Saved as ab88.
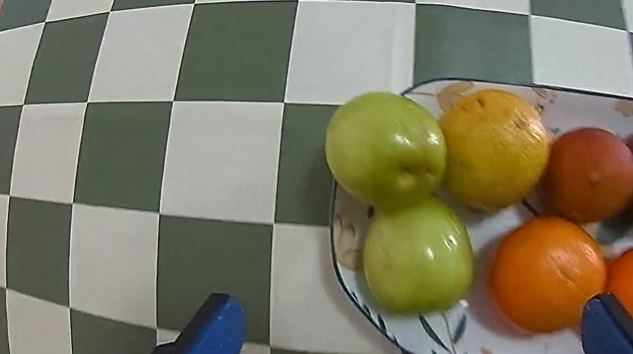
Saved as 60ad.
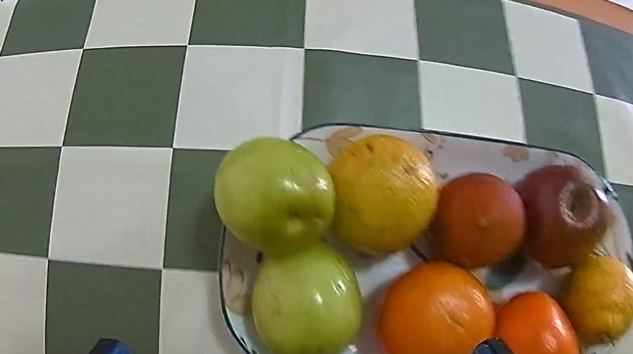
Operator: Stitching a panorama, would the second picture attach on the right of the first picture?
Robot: yes
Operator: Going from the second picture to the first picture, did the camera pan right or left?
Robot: left
